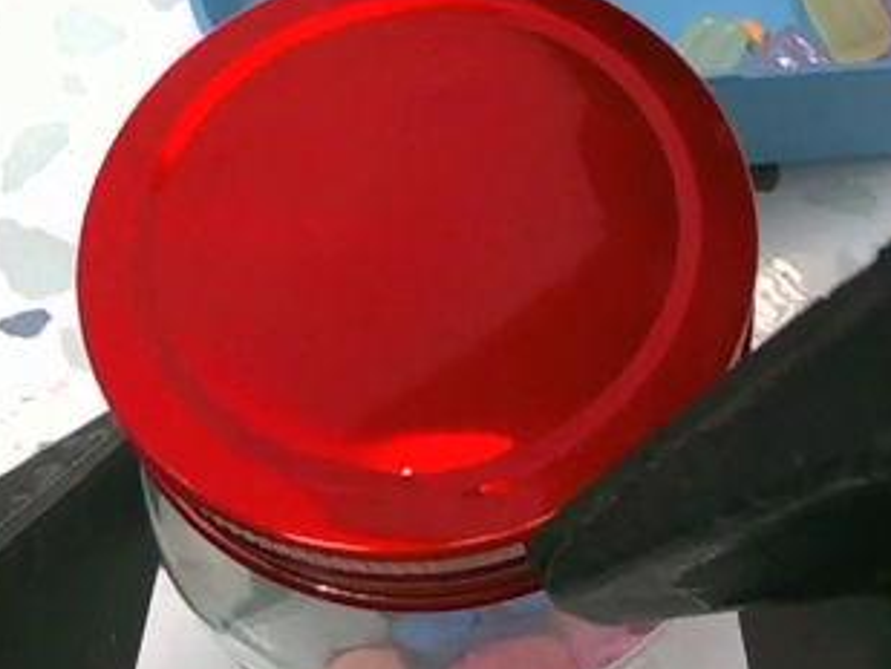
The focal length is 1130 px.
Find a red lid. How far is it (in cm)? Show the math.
Pixel: (416, 240)
Edges: (187, 514), (628, 15)
Span in pixels = sqrt((628 - 187)**2 + (514 - 15)**2) = 666 px
Physical span ~ 6.3 cm
Depth = focal length * physical span / span in pixels = 1130 * 6.3 / 666 = 10.7 cm
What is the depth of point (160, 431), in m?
0.09
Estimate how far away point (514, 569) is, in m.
0.09
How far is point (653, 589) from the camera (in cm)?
8.1
